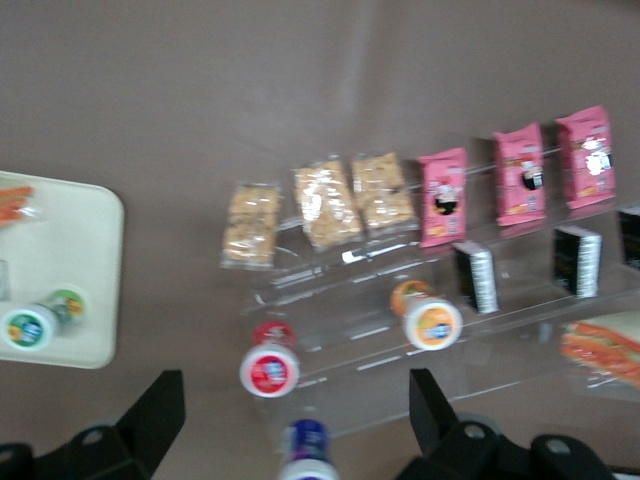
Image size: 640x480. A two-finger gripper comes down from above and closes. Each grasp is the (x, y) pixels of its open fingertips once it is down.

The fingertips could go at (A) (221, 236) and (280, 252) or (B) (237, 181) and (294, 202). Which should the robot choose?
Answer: A

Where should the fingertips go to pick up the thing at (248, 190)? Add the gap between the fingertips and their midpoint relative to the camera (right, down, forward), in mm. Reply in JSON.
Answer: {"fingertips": [[222, 220], [284, 229]], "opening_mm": 83, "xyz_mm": [-94, -21, 514]}

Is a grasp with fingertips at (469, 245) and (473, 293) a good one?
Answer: No

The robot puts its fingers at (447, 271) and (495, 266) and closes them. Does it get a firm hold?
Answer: Yes

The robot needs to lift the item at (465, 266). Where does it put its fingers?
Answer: [[448, 277], [495, 267]]

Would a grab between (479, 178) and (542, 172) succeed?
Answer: Yes

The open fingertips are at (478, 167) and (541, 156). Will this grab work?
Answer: Yes

